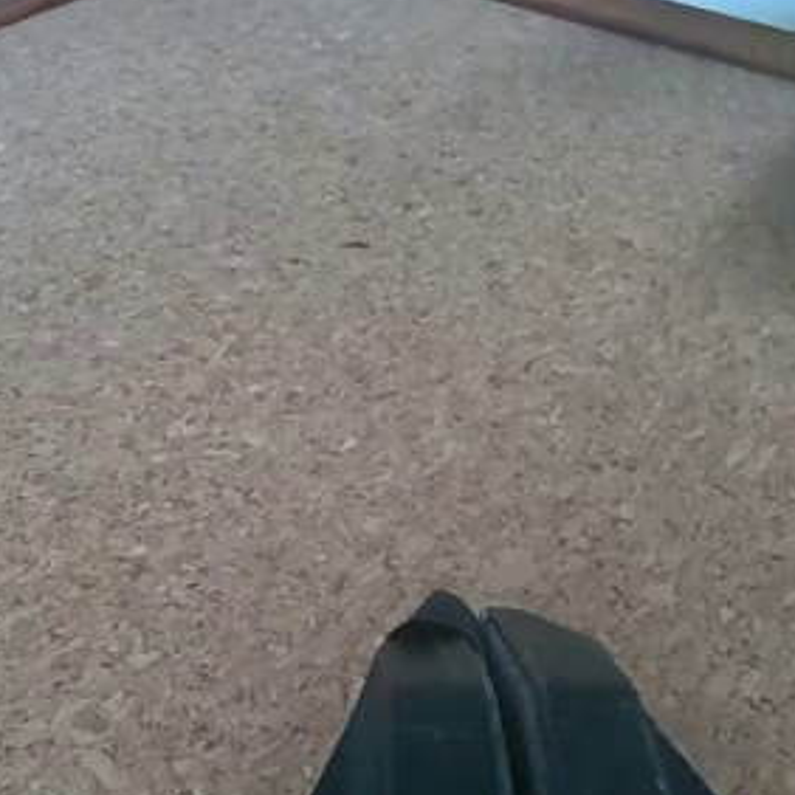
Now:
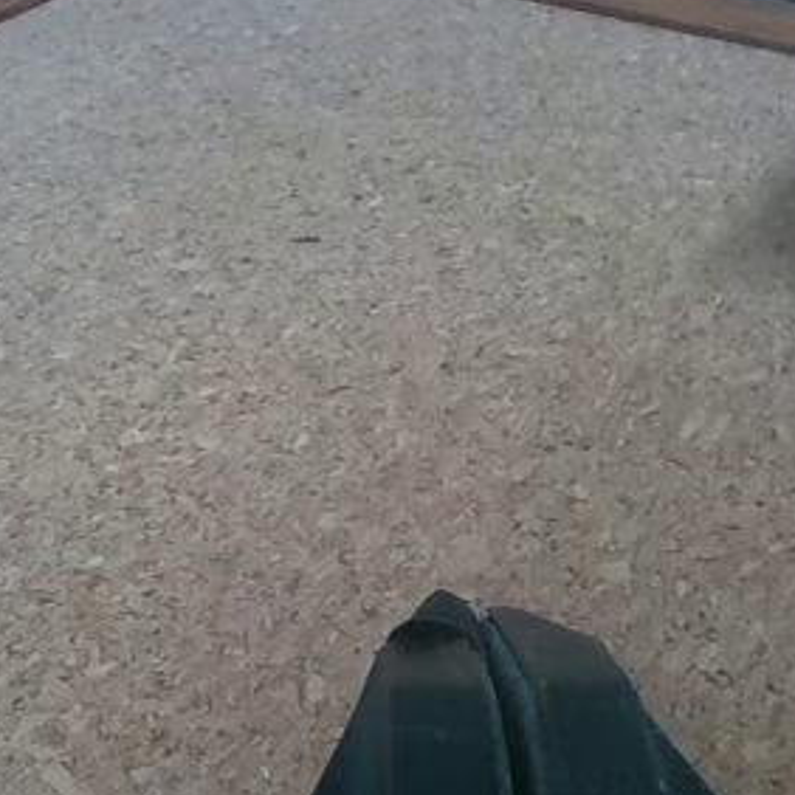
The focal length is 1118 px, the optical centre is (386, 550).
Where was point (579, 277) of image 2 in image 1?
[627, 300]
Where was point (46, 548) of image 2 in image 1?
[90, 533]
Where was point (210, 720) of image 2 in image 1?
[253, 715]
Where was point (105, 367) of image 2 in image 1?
[153, 358]
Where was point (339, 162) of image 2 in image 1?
[390, 170]
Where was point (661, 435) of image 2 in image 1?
[706, 462]
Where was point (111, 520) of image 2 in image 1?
[156, 510]
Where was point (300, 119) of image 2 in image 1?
[351, 125]
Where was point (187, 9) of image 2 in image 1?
[240, 9]
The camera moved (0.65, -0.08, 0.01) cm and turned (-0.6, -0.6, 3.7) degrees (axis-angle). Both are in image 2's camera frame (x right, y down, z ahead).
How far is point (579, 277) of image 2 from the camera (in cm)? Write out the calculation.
In image 1: (627, 300)
Lens distortion: small
Corrected for the turn = (627, 300) rotated by (0.6, 0.6, -3.7) degrees = (623, 272)
Disparity in x = 623 - 579 = 44 px
Pixels from centre = 623 - 386 = 237 px
Depth = (focal length * move right - pixels from centre * move ahead) / disparity = (1118 * 0.65 - 237 * 0.01) / 44 = (726.7 - 2.37) / 44 = 724.33 / 44 = 16.5 cm
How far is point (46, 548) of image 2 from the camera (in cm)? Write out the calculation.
In image 1: (90, 533)
Lens distortion: small
Corrected for the turn = (90, 533) rotated by (0.6, 0.6, -3.7) degrees = (102, 540)
Disparity in x = 102 - 46 = 56 px
Pixels from centre = 102 - 386 = -284 px
Depth = (focal length * move right - pixels from centre * move ahead) / disparity = (1118 * 0.65 - (-284) * 0.01) / 56 = (726.7 - (-2.84)) / 56 = 729.54 / 56 = 13.0 cm
